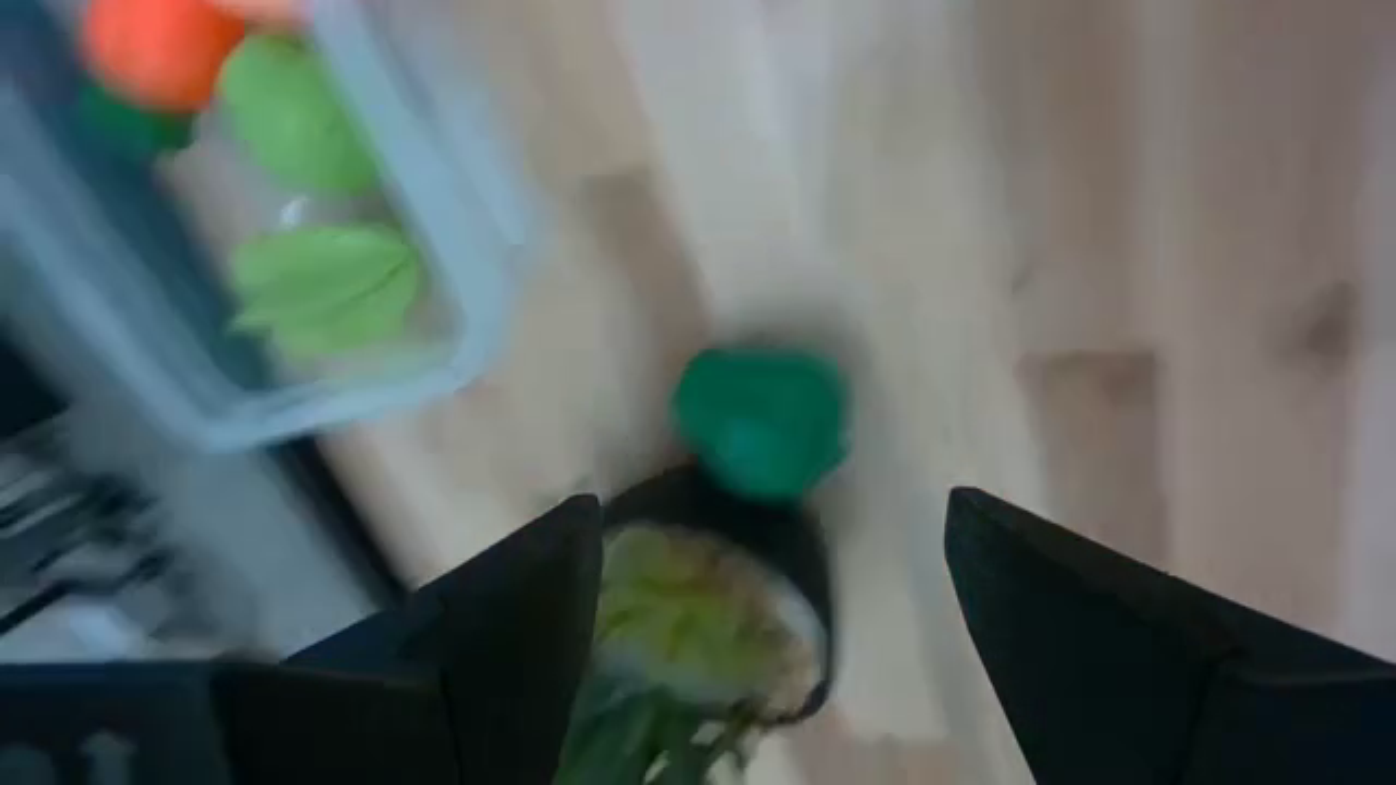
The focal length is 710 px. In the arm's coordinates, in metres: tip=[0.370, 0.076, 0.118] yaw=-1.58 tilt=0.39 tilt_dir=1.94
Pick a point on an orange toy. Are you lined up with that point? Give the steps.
Orange toy: at (158, 42)
Going straight down, the gripper lands at: (890, 278)
Offset right in the image ≈ -0.222 m
Offset up in the image ≈ 0.066 m
Image right, in the arm's axes = (cos(yaw), sin(yaw)) = (cos(-1.58), sin(-1.58)) = (-0.009, -1.000)
Image up, in the arm's axes = (-sin(yaw), cos(yaw)) = (1.000, -0.009)
Move = offset right · image right + offset up · image up = -0.222 · (-0.009, -1.000) + 0.066 · (1.000, -0.009) = (0.068, 0.221) m
New position = tip + move = (0.370, 0.076) + (0.068, 0.221) = (0.438, 0.297) m
Length of the move = √(0.068² + 0.221²) = 0.231 m
Lined up (within 0.02 m)? 0.231 ≥ 0.02, so no
